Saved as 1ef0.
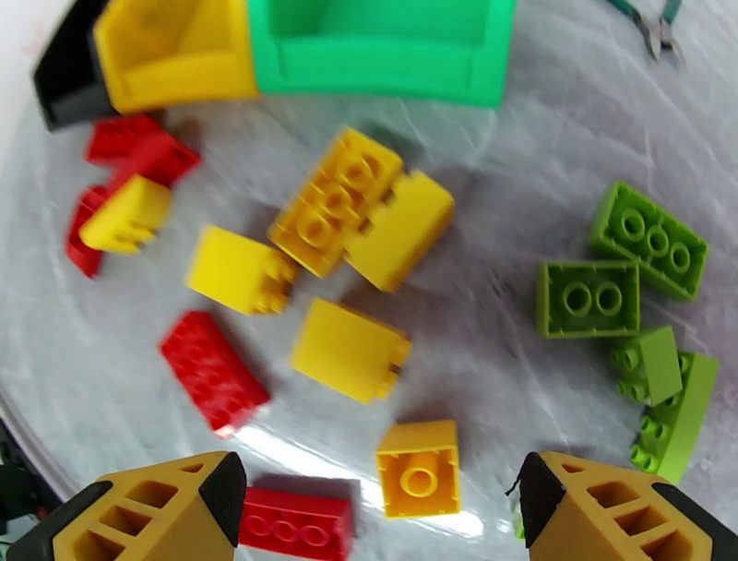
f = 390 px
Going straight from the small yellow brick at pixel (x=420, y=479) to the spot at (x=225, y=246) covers 132 millimeters.
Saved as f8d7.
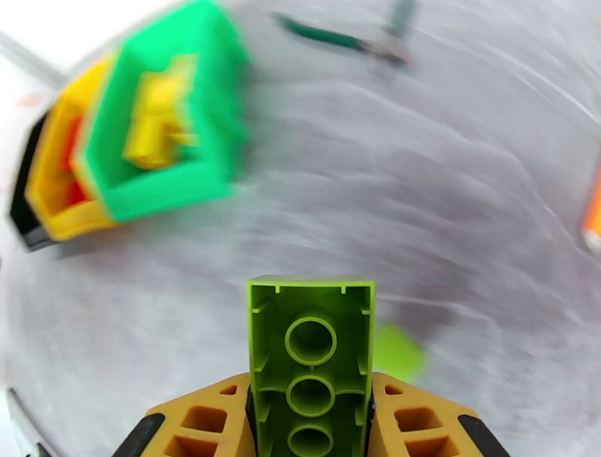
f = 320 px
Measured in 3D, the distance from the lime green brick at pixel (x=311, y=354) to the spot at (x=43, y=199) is 332 millimeters.
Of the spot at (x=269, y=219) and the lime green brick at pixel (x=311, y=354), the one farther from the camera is the spot at (x=269, y=219).
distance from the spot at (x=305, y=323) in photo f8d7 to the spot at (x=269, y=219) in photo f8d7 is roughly 143 millimeters
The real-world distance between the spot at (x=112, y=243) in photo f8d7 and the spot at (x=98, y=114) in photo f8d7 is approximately 127 millimeters.
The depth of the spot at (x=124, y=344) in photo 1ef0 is 215 millimeters.
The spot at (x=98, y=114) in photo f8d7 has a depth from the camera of 203 millimeters.
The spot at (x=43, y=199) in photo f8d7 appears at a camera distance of 239 millimeters.
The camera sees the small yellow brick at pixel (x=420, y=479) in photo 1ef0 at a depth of 141 millimeters.
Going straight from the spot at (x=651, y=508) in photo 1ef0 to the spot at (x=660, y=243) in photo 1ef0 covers 136 millimeters.
